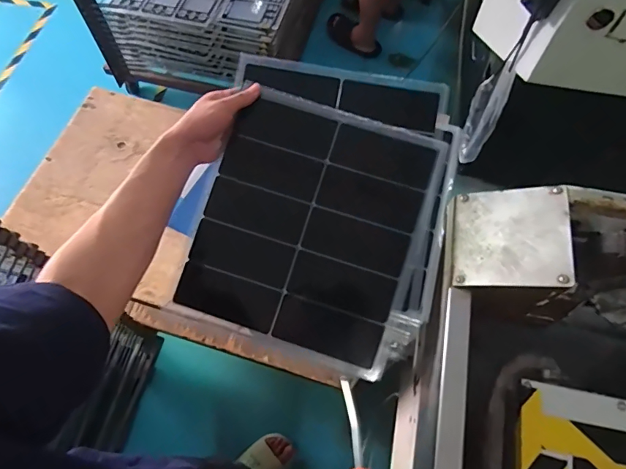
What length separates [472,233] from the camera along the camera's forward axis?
1.810 feet

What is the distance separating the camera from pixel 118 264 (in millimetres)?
433

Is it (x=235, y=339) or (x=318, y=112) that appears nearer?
(x=318, y=112)

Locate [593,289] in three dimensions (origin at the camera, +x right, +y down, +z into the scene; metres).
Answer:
(0.374, 0.074, 0.571)

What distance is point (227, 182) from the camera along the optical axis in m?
0.579

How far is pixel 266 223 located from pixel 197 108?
17.1 centimetres

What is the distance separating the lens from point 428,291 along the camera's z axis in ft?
1.842

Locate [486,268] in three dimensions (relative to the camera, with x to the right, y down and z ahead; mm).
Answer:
(212, 42, 523)

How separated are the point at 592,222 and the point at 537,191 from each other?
111 mm

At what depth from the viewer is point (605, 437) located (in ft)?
1.725

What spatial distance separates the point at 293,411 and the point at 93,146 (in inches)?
37.26

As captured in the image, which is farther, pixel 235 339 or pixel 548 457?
pixel 235 339

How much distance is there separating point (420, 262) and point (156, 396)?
1122mm

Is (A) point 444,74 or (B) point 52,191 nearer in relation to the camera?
(B) point 52,191

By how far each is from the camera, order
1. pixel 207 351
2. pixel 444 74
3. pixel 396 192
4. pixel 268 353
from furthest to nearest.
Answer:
pixel 444 74 → pixel 207 351 → pixel 268 353 → pixel 396 192

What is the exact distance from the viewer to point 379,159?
75.0 centimetres

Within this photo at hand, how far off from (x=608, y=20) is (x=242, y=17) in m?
1.053

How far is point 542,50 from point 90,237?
42.40 inches

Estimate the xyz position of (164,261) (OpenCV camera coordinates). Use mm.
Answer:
(-314, 57, 908)

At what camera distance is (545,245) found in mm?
505

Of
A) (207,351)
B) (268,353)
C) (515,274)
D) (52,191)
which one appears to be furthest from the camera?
(207,351)

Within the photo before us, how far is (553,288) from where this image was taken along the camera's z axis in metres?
0.486

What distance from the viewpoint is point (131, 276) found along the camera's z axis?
0.445 m
